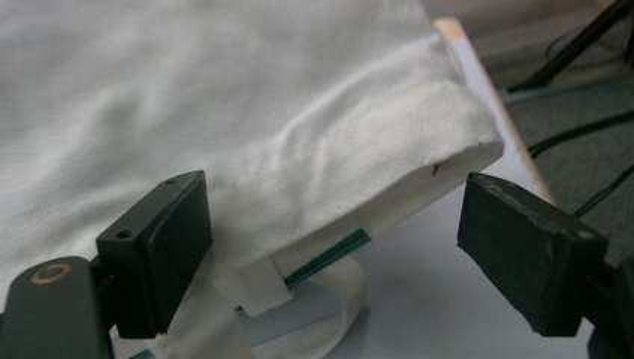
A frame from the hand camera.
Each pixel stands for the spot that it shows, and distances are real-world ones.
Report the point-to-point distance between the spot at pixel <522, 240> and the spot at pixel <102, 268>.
91 mm
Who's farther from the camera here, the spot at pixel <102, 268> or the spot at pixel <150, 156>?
the spot at pixel <150, 156>
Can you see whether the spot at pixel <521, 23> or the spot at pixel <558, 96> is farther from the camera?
the spot at pixel <521, 23>
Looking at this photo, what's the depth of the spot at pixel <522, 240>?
73 mm
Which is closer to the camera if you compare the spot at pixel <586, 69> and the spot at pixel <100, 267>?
the spot at pixel <100, 267>
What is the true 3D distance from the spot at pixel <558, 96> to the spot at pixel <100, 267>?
1464 mm
